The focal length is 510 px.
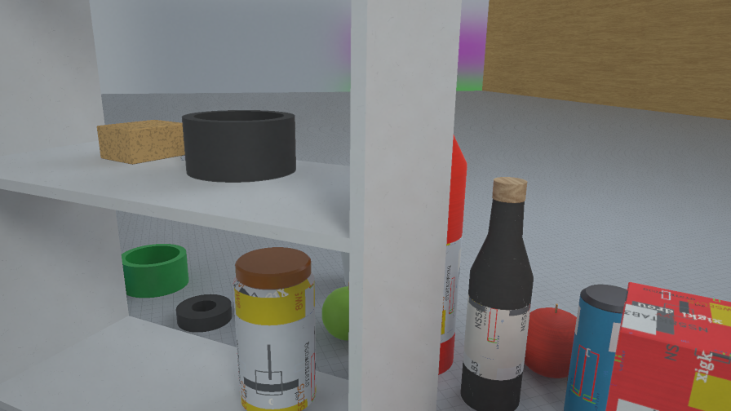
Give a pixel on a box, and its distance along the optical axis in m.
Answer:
(140, 141), 0.473 m

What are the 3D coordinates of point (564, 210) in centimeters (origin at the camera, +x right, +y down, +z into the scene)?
(46.3, 1.2, 119.7)

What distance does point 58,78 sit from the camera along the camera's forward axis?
54.3 cm

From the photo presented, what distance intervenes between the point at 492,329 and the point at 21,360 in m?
0.492

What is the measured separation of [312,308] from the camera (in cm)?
47.5

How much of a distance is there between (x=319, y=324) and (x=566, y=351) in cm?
30.3

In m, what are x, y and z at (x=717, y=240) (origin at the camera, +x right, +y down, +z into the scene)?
(0.697, 0.069, 1.015)

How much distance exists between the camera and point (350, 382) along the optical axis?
0.314m

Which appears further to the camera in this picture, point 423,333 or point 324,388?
point 324,388

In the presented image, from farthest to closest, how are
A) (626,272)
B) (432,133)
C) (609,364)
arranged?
(626,272) > (609,364) > (432,133)

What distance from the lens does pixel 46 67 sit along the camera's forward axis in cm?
53.0

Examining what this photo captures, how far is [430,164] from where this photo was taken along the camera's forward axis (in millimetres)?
382

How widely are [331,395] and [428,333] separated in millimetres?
143

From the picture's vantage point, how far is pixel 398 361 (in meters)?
0.373

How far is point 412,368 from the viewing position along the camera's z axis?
1.343ft

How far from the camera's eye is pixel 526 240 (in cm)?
99.9

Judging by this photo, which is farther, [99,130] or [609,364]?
[99,130]

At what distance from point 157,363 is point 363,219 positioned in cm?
40.3
